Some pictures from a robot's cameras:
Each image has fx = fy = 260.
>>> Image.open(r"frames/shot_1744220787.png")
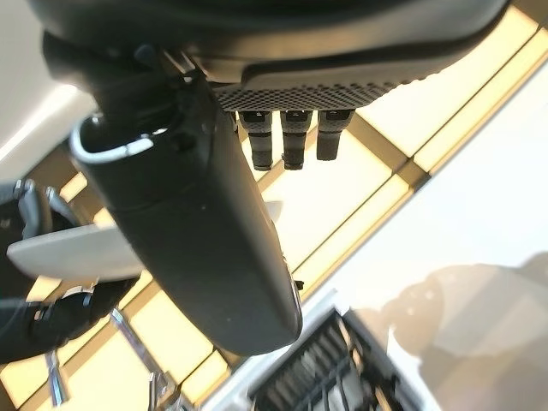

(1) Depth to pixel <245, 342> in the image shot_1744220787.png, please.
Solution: 90 millimetres.
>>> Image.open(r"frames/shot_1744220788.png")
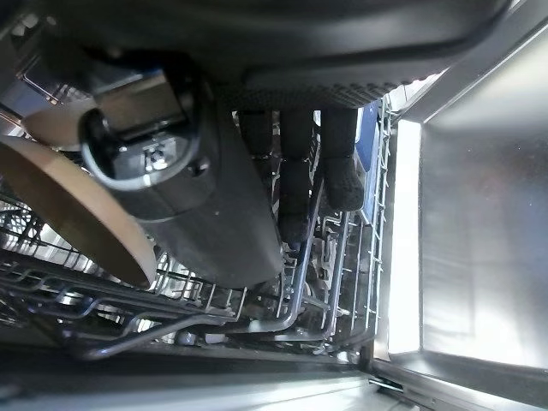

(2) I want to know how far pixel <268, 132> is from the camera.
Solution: 128 millimetres.
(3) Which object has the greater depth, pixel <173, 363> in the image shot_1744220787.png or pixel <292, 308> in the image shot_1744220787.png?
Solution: Pixel <173, 363> in the image shot_1744220787.png.
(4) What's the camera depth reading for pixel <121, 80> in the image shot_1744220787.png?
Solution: 46 millimetres.
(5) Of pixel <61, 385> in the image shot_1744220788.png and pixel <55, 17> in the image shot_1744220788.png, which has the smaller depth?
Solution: Pixel <55, 17> in the image shot_1744220788.png.
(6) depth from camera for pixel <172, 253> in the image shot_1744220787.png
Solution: 63 millimetres.
